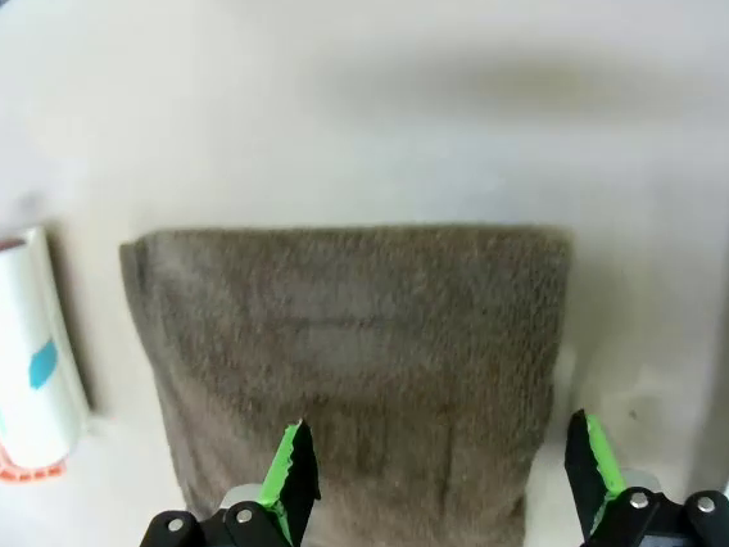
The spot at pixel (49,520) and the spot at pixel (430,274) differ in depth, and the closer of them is the spot at pixel (430,274).
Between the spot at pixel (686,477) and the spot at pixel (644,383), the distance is five centimetres.
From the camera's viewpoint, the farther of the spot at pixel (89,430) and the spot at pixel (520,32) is the spot at pixel (89,430).
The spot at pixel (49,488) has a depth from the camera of twenty-seven centimetres.
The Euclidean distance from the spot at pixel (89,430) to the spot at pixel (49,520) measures seventeen centimetres.
